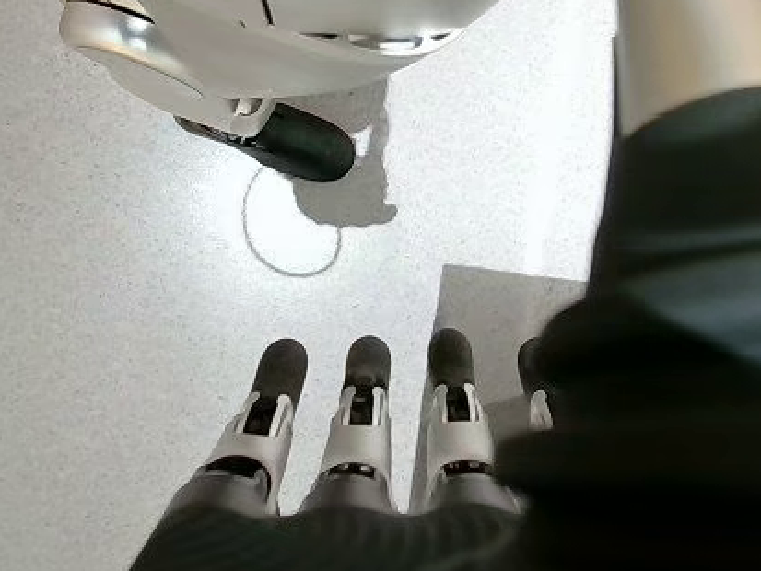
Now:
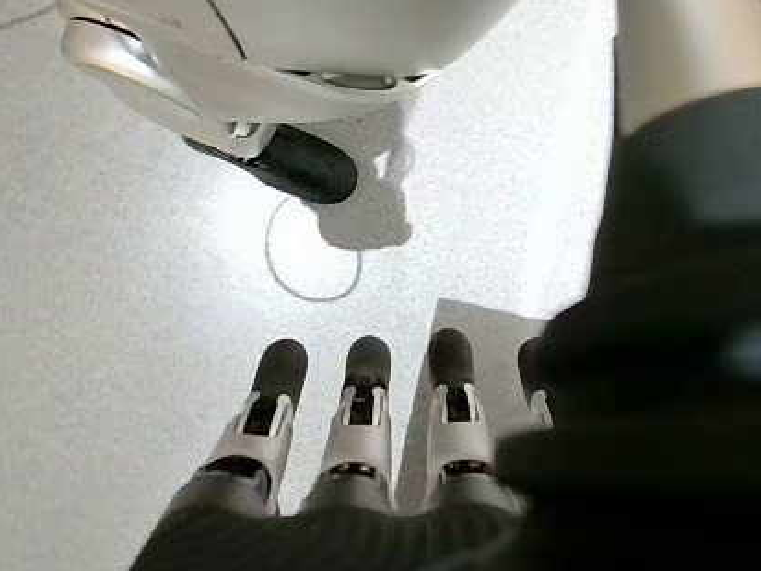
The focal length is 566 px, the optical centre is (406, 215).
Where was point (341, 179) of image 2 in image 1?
[339, 155]
